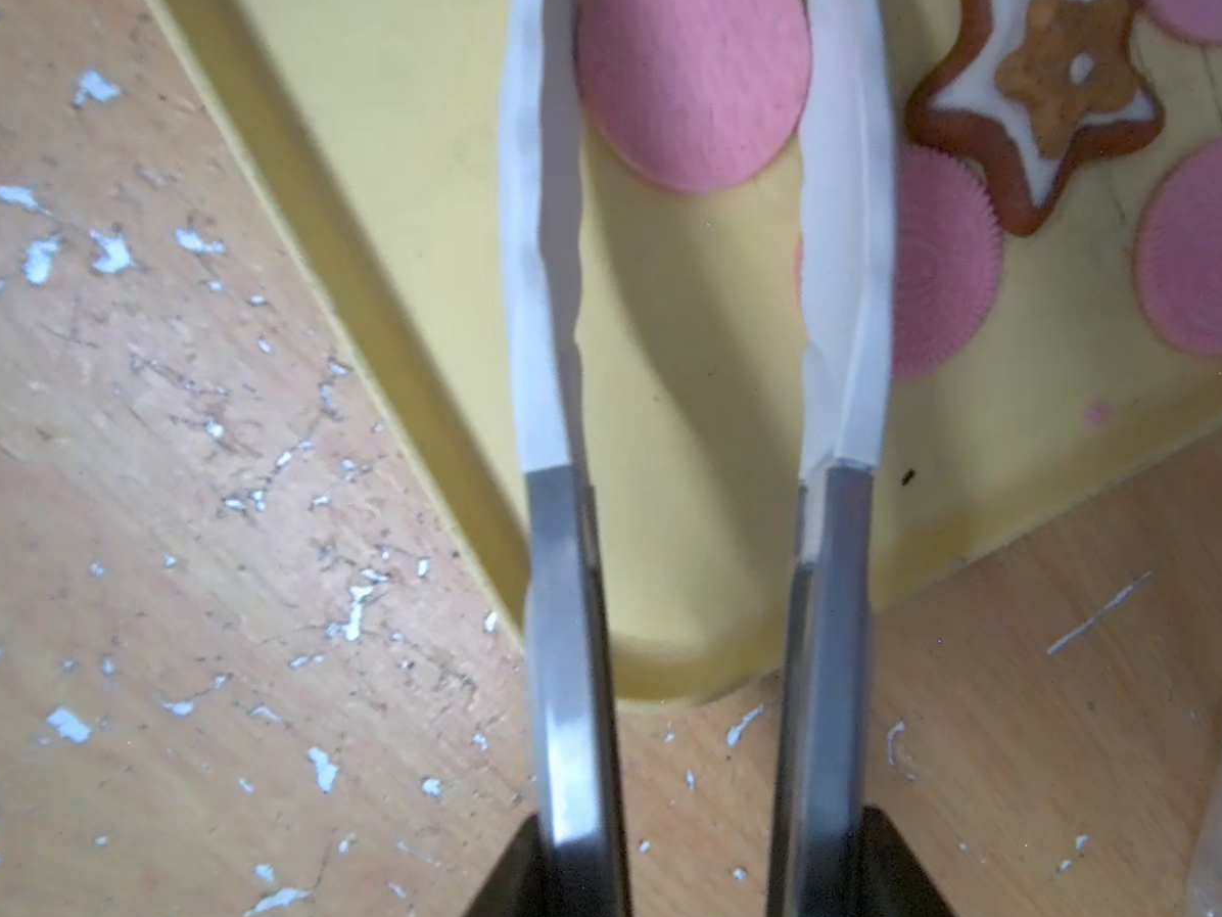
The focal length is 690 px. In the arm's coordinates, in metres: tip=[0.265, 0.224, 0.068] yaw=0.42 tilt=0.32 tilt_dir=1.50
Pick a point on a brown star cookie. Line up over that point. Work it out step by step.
Brown star cookie: pixel (1043, 72)
Spot straight below the gripper: (653, 659)
Gap right in the picture: about 0.069 m
Gap up in the picture: about 0.108 m
Picture right, in the arm's axes = (cos(yaw), sin(yaw)) = (cos(0.42), sin(0.42)) = (0.913, 0.408)
Picture up, in the arm's axes = (-sin(yaw), cos(yaw)) = (-0.408, 0.913)
Move = gap right * picture right + gap up * picture up = 0.069 * (0.913, 0.408) + 0.108 * (-0.408, 0.913) = (0.019, 0.127) m
Target = tip + move = (0.265, 0.224) + (0.019, 0.127) = (0.284, 0.351) m
Distance to move = sqrt(0.019^2 + 0.127^2) = 0.128 m
Lined up before moving (within 0.02 m)? 0.128 >= 0.02, so no
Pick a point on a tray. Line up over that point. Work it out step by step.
Tray: pixel (383, 60)
Spot straight below the gripper: (653, 659)
Gap right in the picture: about -0.048 m
Gap up in the picture: about 0.109 m
Picture right, in the arm's axes = (cos(yaw), sin(yaw)) = (cos(0.42), sin(0.42)) = (0.913, 0.408)
Picture up, in the arm's axes = (-sin(yaw), cos(yaw)) = (-0.408, 0.913)
Move = gap right * picture right + gap up * picture up = -0.048 * (0.913, 0.408) + 0.109 * (-0.408, 0.913) = (-0.088, 0.080) m
Target = tip + move = (0.265, 0.224) + (-0.088, 0.080) = (0.177, 0.304) m
Distance to move = sqrt((-0.088)^2 + 0.080^2) = 0.119 m
Lined up before moving (within 0.02 m)? 0.119 >= 0.02, so no
